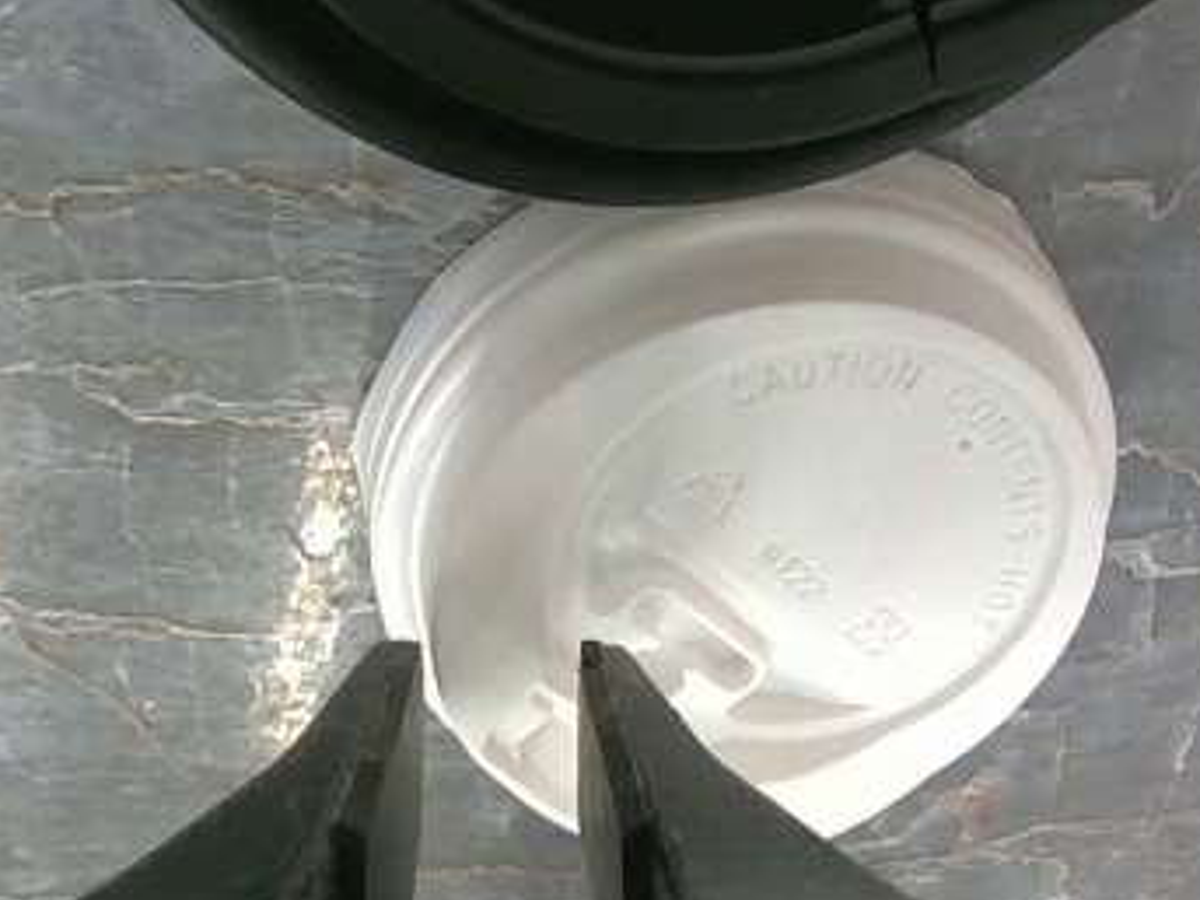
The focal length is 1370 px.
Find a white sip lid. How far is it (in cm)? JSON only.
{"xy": [785, 446], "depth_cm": 14.5}
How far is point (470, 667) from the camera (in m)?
0.159
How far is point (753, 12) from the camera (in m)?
0.083
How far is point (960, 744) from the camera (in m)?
0.177
